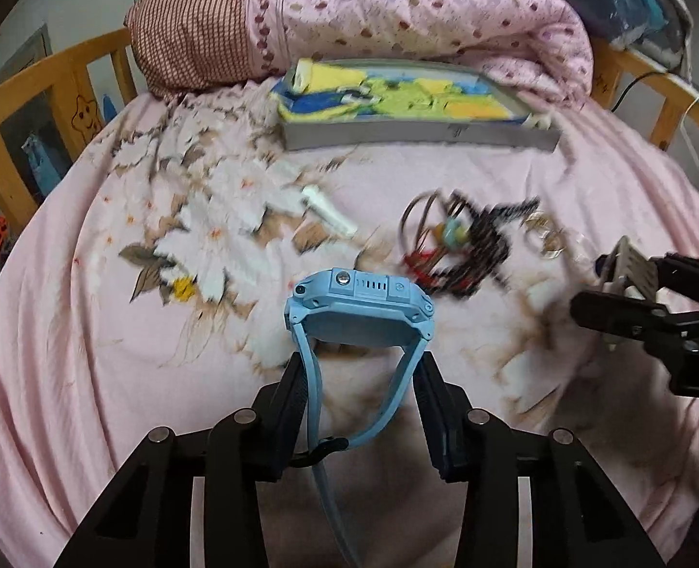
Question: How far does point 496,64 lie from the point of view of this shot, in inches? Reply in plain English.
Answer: Point 496,64 is at a depth of 16.6in.

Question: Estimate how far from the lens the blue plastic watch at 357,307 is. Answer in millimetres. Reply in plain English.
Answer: The distance between the lens and the blue plastic watch at 357,307 is 106mm.

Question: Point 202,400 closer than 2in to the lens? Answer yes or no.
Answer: No

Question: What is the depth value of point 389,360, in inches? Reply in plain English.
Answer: Measured from the camera, point 389,360 is 5.8in away.

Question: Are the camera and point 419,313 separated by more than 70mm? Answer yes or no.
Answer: Yes

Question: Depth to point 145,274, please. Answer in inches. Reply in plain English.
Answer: The camera is separated from point 145,274 by 7.0in.

